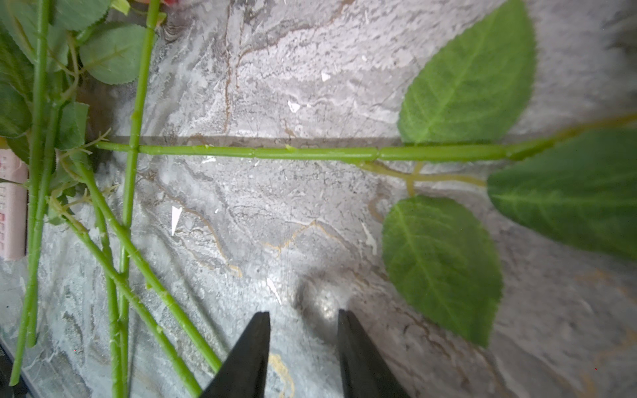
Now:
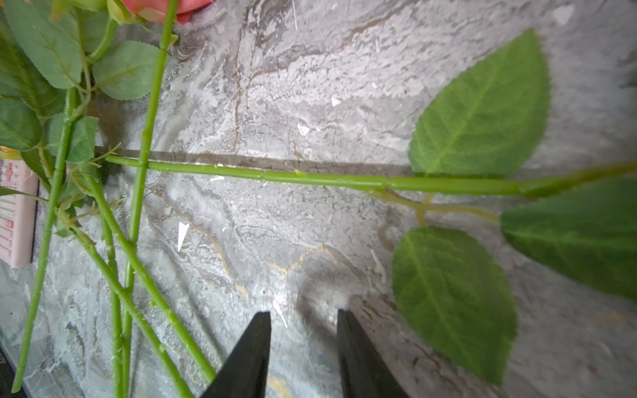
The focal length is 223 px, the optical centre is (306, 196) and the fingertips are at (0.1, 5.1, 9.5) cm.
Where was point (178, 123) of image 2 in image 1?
[168, 106]
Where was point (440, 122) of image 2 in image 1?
[429, 91]
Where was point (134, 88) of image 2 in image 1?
[123, 71]
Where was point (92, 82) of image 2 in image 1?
[80, 64]
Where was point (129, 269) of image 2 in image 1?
[124, 254]
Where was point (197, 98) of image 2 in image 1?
[186, 79]
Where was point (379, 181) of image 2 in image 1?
[369, 152]
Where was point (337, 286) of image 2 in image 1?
[329, 260]
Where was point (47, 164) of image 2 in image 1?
[36, 151]
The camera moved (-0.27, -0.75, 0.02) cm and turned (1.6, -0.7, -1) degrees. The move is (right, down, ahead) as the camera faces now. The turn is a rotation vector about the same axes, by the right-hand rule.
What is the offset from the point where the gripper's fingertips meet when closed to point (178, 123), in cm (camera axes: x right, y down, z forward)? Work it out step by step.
Same point in image 1: (168, 106)
Lens distortion: small, but non-square pixels can throw off triangulation
Depth by eye ≈ 15.9 cm
Right of the camera ≈ -9.1 cm
Down from the camera ≈ -4.8 cm
Offset = (right, down, depth) - fingertips = (-9.1, -4.8, 15.9) - (0.1, 5.1, 9.5) = (-9.2, -9.9, 6.4) cm
Between the fingers? no
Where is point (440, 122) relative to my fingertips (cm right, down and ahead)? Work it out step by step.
Same point in image 1: (429, 91)
Lens distortion: small
Without the rotation = (429, 91) rotated by (-1.6, 0.7, 1) degrees = (433, 100)
Shift in y = 100 - 122 = -22 px
Pixels from centre = 100 - 196 = -96 px
Depth = (focal length · move down - pixels from centre · move ahead) / shift = (223 · (-0.75) - (-96) · 0.02) / (-22) = (-167.25 - (-1.92)) / (-22) = -165.33 / (-22) = 7.5 cm
Right of the camera ≈ 4.5 cm
Down from the camera ≈ -2.3 cm
Offset = (right, down, depth) - fingertips = (4.5, -2.3, 7.5) - (0.1, 5.1, 9.5) = (4.4, -7.4, -2.0) cm
Between the fingers? no
